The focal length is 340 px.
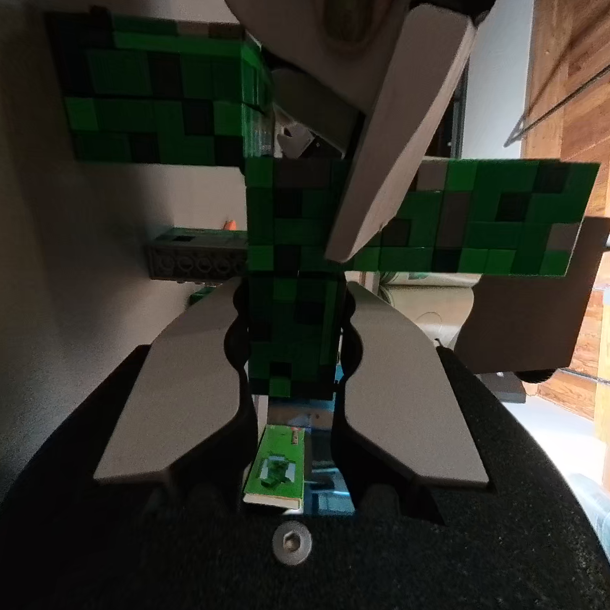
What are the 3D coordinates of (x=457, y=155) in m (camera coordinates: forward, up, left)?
(3.951, 1.720, -1.742)

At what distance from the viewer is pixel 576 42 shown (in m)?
3.672

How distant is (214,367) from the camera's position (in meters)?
0.084

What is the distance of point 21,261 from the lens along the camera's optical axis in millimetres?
79

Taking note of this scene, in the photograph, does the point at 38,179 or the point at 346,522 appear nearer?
the point at 346,522

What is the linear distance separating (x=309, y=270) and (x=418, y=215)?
0.115 ft

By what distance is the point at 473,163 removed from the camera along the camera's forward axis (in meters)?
0.093

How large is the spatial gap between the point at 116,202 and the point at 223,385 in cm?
8.1

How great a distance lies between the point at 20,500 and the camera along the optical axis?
5.6 centimetres

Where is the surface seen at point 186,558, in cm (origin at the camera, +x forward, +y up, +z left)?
(4.7, -3.6, 1.7)

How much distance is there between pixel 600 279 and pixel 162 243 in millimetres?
3234

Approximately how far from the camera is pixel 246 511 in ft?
1.227

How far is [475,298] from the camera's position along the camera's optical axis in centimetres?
57.2

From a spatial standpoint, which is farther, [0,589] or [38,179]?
[38,179]

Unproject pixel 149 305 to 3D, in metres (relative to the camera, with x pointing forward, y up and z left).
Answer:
(0.146, 0.000, 0.068)

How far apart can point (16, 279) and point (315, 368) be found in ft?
0.290

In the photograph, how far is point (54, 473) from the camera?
60 millimetres

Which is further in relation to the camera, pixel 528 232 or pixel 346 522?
pixel 528 232

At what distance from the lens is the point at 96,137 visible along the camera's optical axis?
0.092 metres

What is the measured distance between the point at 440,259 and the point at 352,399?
0.173 feet
